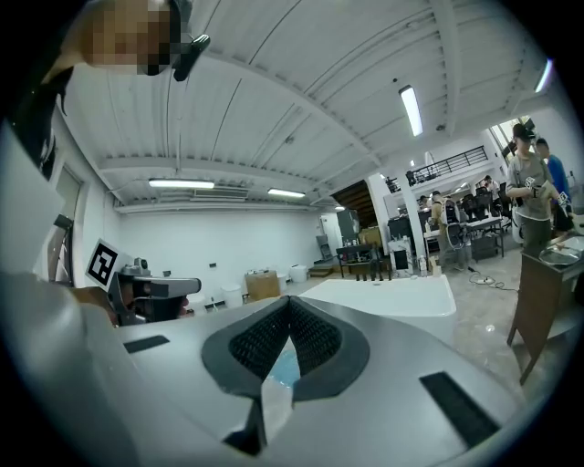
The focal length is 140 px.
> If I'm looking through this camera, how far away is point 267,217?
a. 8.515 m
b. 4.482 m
b
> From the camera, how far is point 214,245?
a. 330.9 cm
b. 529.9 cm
a
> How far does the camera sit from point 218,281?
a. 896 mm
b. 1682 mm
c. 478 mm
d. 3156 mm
d
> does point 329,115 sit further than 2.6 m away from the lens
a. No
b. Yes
a
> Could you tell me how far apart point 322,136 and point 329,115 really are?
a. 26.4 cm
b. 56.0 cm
b
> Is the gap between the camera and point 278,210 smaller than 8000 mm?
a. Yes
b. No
a
